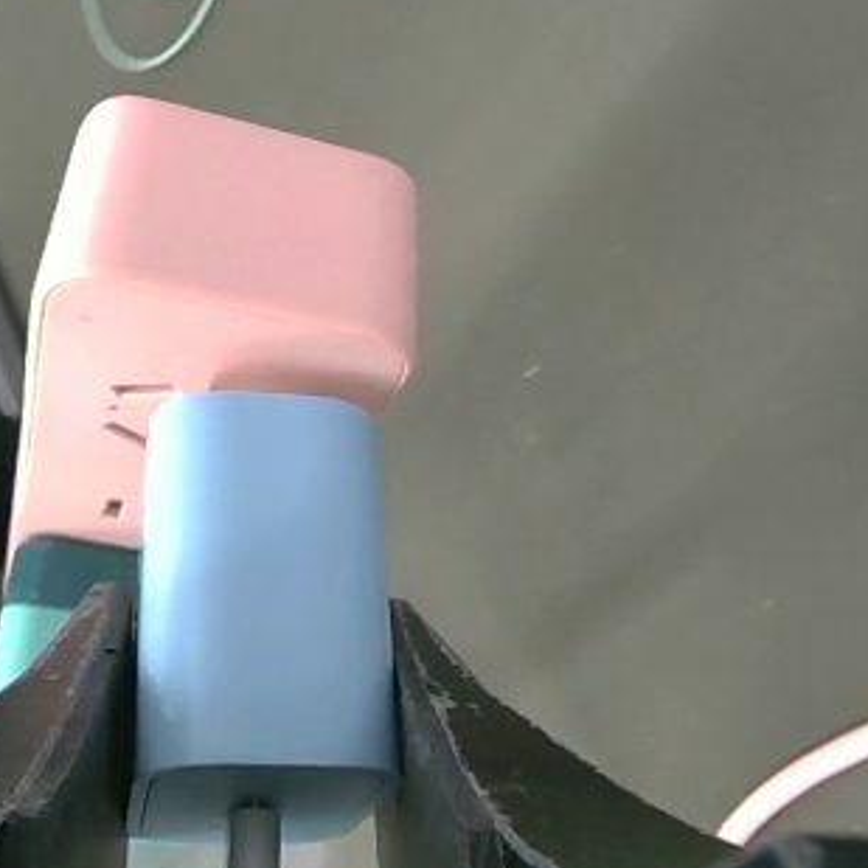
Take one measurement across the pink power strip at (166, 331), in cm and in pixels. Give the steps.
True size ≈ 4.7 cm
Endpoints: (29, 320), (412, 352)
Size in the image = √((412 - 29)² + (352 - 320)²) = 384 px
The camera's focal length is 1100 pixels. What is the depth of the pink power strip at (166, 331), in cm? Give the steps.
Distance = focal length × true size / size in the image = 1100 × 4.7 / 384 = 13.5 cm
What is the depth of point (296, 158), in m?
0.139
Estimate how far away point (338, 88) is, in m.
0.413
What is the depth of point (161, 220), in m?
0.131
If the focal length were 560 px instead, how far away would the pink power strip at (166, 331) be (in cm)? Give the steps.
Distance = focal length × true size / size in the image = 560 × 4.7 / 384 = 6.9 cm
